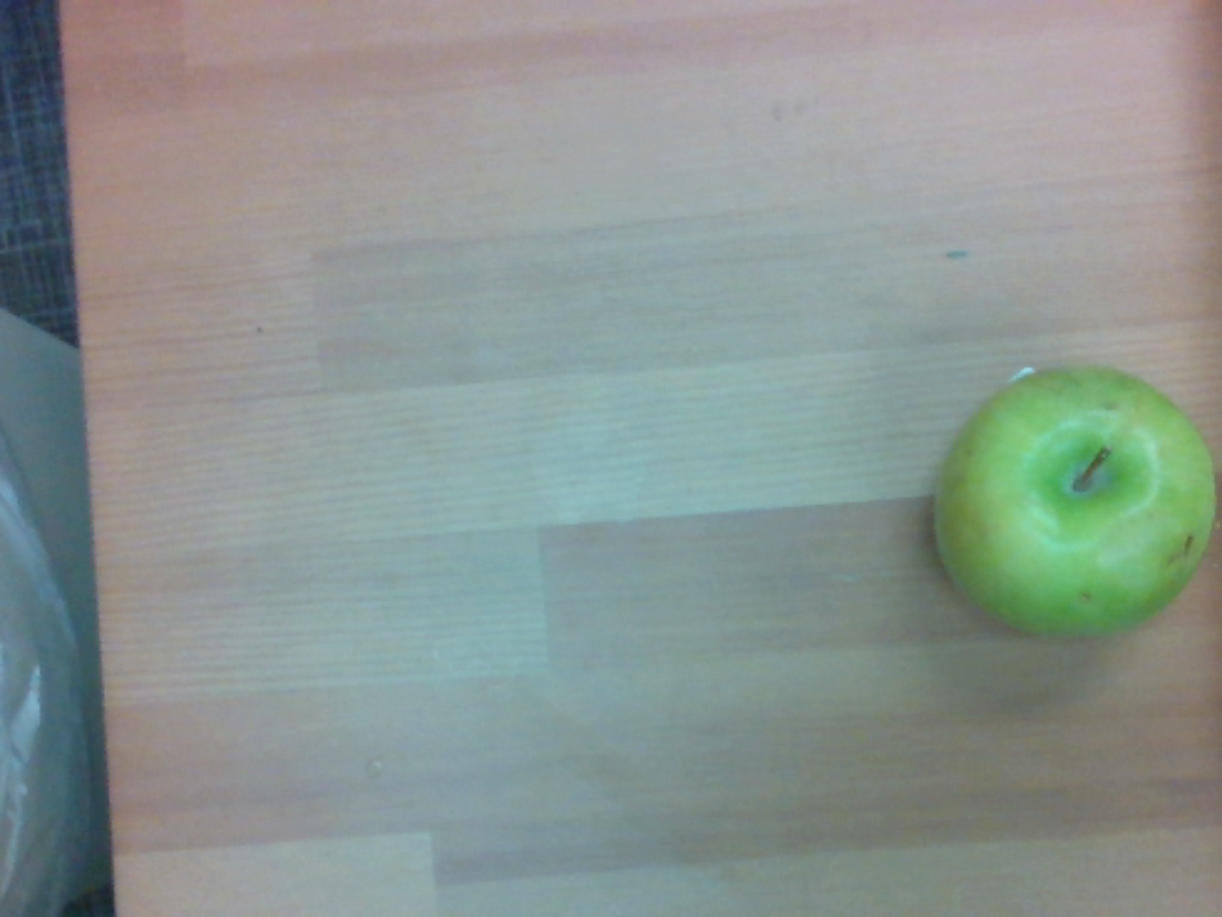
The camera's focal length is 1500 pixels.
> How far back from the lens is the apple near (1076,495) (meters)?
Approx. 0.349 m
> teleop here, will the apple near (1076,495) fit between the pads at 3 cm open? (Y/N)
N
